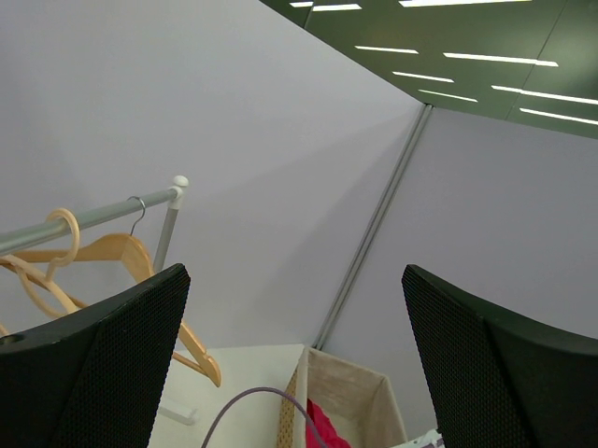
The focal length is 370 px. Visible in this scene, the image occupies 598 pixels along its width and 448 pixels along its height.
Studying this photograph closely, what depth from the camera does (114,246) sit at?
1.874ft

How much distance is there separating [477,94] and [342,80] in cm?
298.5

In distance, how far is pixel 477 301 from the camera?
0.103 meters

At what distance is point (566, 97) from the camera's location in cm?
277.7

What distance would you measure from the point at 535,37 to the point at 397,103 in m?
2.045

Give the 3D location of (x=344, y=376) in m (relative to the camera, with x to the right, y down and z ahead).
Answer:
(0.121, 0.413, 1.003)

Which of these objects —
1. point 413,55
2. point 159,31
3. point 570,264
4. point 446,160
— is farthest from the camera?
point 413,55

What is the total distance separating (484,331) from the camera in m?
0.085

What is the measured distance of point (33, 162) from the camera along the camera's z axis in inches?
26.87

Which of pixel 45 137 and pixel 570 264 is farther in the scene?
pixel 570 264

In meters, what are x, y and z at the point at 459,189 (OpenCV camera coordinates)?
(0.463, -0.110, 1.059)

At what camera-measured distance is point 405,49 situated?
3272mm

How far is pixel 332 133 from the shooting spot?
40.29 inches

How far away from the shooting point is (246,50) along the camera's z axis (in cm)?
80.3

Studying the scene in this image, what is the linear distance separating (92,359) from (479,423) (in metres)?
0.092

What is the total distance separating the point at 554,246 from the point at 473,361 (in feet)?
3.117

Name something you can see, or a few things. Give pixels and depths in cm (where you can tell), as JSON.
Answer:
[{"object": "rail", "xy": [92, 217], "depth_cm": 44.9}, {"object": "basket", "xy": [350, 392], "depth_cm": 101.4}, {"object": "hanger", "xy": [121, 250]}, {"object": "red cloth", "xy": [322, 432], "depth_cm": 88.1}]

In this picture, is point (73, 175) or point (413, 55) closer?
point (73, 175)
